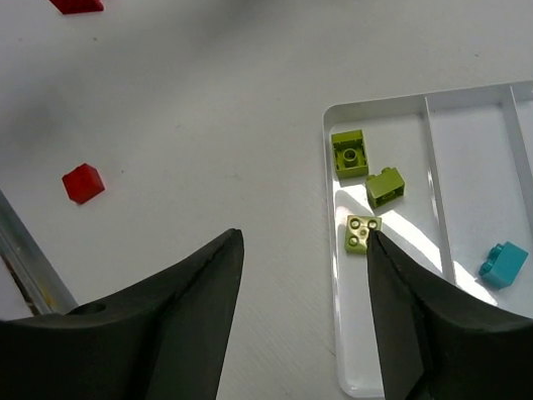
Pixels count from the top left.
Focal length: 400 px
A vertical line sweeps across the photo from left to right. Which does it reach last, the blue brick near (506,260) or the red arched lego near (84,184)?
the blue brick

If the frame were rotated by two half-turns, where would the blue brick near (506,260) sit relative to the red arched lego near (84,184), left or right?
right

